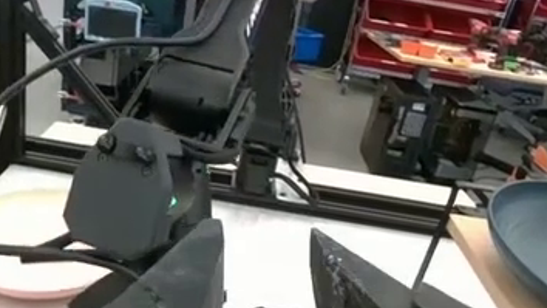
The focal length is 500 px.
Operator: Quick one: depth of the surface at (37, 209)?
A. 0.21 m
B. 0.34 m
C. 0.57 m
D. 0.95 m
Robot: C. 0.57 m
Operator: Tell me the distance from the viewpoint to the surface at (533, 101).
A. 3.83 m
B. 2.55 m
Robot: A. 3.83 m
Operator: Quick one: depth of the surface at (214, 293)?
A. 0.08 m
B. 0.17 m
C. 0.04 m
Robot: A. 0.08 m
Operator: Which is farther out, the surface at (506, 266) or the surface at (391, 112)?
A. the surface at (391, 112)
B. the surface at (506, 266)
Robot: A. the surface at (391, 112)
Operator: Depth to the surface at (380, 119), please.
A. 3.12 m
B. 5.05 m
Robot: A. 3.12 m
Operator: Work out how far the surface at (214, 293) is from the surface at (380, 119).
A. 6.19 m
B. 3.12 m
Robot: B. 3.12 m
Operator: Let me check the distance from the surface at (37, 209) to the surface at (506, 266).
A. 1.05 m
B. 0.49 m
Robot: B. 0.49 m
